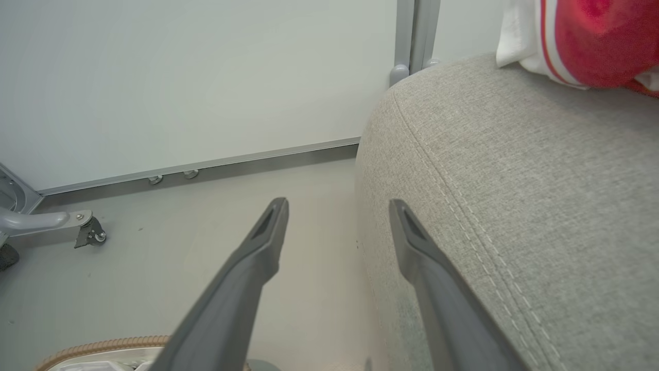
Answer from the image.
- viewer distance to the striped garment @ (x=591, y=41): 126 mm.
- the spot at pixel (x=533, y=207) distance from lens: 126 mm.
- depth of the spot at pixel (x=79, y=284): 549 mm.
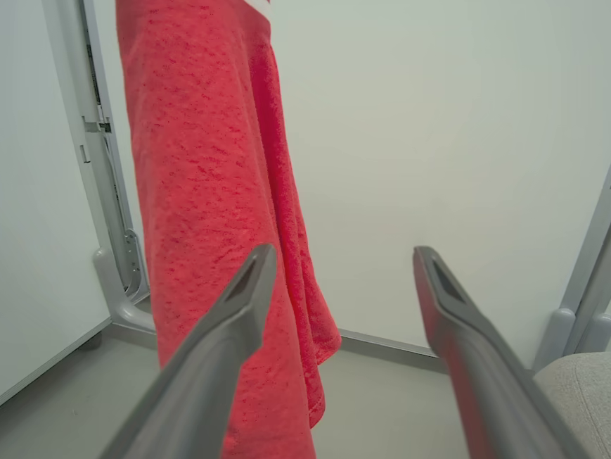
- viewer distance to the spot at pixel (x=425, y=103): 581 mm.
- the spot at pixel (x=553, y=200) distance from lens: 555 mm.
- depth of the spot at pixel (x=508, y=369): 61 mm.
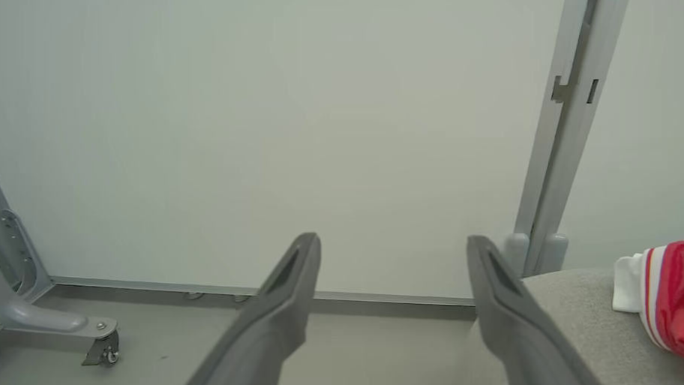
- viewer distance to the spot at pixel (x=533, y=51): 528 mm.
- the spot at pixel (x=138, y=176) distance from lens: 715 mm.
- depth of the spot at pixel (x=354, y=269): 726 mm.
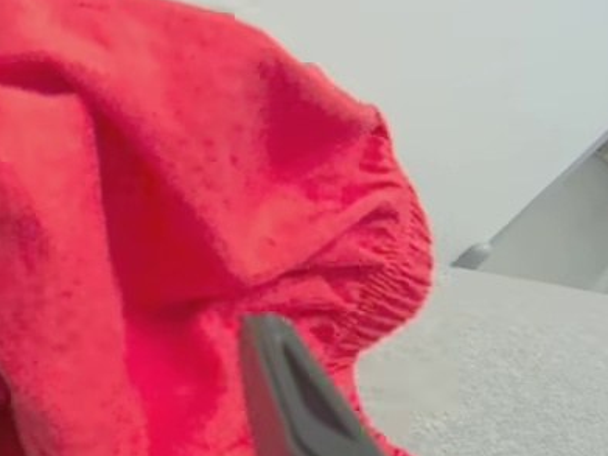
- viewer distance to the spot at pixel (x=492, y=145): 995 mm.
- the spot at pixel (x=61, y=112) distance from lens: 132 mm.
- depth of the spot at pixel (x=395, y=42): 794 mm.
